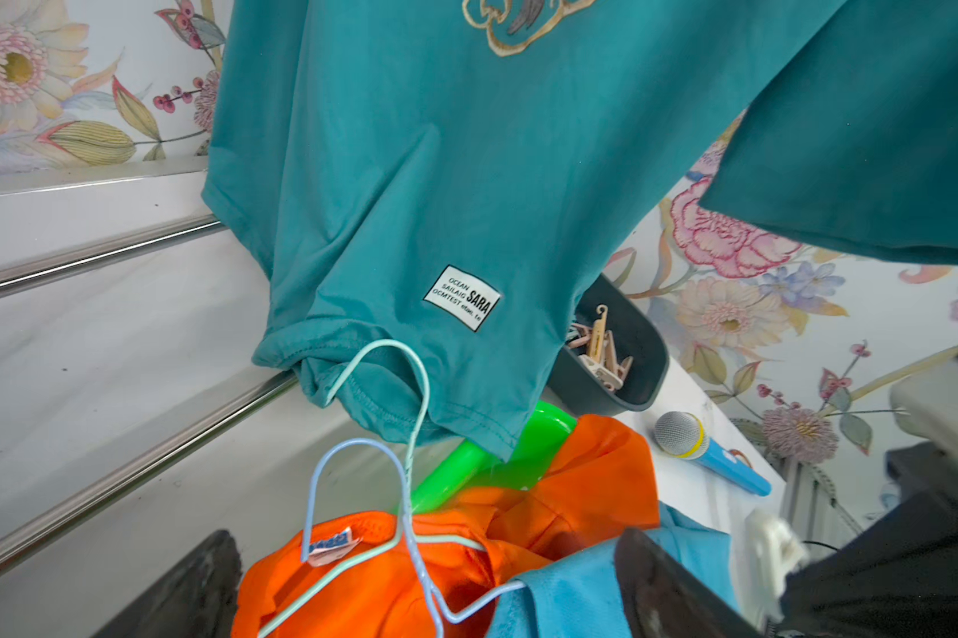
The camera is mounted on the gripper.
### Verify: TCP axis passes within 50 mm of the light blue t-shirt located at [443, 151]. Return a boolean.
false

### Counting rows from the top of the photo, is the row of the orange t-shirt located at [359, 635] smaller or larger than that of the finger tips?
larger

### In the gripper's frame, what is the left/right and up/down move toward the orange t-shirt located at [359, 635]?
left 33 mm, down 115 mm

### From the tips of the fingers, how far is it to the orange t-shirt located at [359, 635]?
around 126 mm

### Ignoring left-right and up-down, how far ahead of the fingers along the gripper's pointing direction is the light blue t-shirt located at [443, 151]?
around 221 mm

